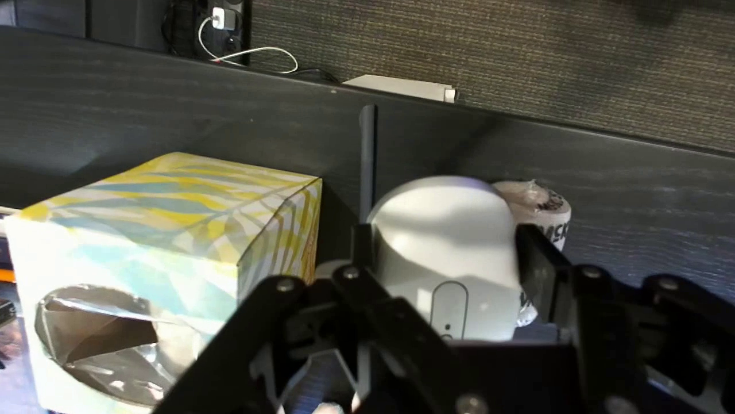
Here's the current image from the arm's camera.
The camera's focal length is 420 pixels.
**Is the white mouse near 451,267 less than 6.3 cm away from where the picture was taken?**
Nope.

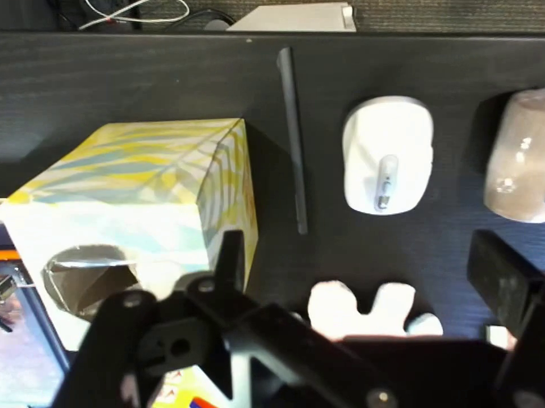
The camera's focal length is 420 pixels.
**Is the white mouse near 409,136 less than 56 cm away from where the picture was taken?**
Yep.

